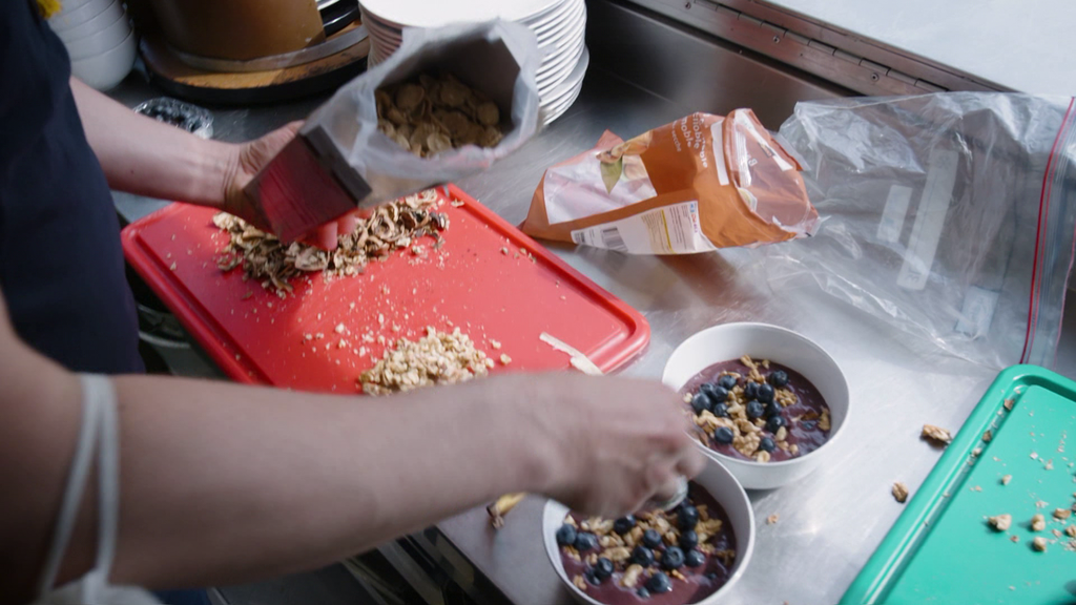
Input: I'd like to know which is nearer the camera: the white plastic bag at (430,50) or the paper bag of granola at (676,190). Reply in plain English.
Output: In the depth comparison of the white plastic bag at (430,50) and the paper bag of granola at (676,190), the closer one is the white plastic bag.
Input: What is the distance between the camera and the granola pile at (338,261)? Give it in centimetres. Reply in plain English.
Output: Measured from the camera, the granola pile at (338,261) is 86.5 cm away.
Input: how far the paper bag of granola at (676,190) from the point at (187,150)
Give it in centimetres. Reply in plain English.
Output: The distance of the paper bag of granola at (676,190) from the point at (187,150) is about 41.6 cm.
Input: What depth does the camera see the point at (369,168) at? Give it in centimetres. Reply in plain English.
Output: The point at (369,168) lies at roughly 63.6 cm from the camera.
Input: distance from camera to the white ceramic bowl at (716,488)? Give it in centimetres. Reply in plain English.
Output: The camera depth at the white ceramic bowl at (716,488) is 65.2 cm.
